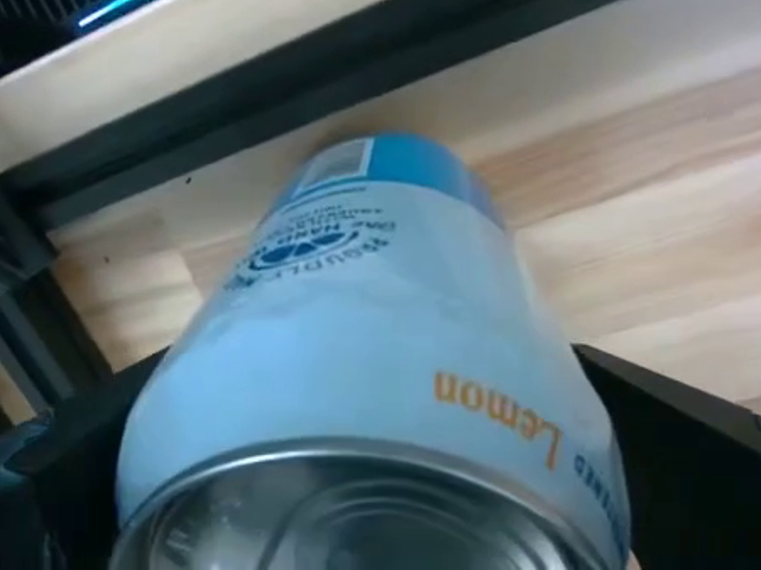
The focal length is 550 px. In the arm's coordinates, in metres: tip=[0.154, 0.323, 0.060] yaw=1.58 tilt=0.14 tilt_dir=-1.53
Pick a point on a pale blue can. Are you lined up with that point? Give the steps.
Pale blue can: at (362, 383)
Where the gripper would land: (395, 260)
Offset right in the picture ≈ 0.000 m
Offset up in the picture ≈ 0.027 m, after correcting for the viewing angle (in raw pixels, the point is below the landing spot)
Picture right, in the arm's axes = (cos(yaw), sin(yaw)) = (cos(1.58), sin(1.58)) = (-0.009, 1.000)
Picture up, in the arm's axes = (-sin(yaw), cos(yaw)) = (-1.000, -0.009)
Move = offset right × picture right + offset up × picture up = 0.000 × (-0.009, 1.000) + 0.027 × (-1.000, -0.009) = (-0.027, 0.000) m
Goal = tip + move = (0.154, 0.323) + (-0.027, 0.000) = (0.127, 0.323) m
Length of the move = √((-0.027)² + 0.000²) = 0.027 m
Lined up (within 0.02 m)? 0.027 ≥ 0.02, so no
